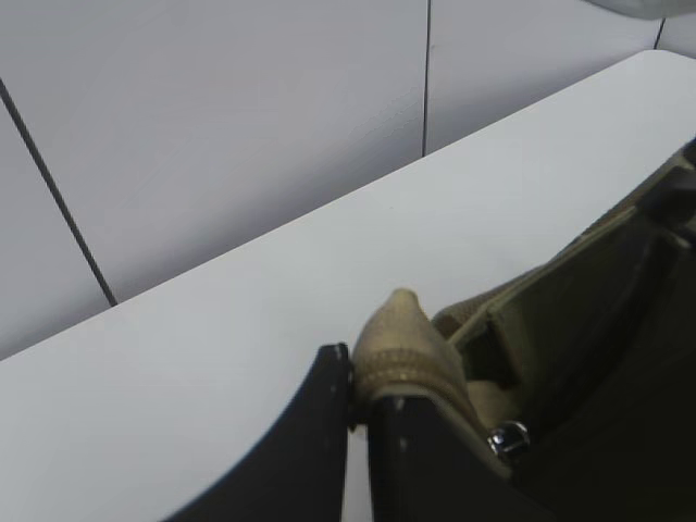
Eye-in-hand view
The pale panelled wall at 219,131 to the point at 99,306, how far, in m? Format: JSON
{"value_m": 0.195}
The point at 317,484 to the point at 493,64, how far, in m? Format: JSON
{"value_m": 0.660}
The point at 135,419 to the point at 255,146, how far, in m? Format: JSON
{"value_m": 0.268}
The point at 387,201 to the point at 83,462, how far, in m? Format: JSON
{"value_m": 0.336}
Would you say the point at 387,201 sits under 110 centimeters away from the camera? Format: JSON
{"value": true}
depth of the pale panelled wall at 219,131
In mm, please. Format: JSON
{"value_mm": 478}
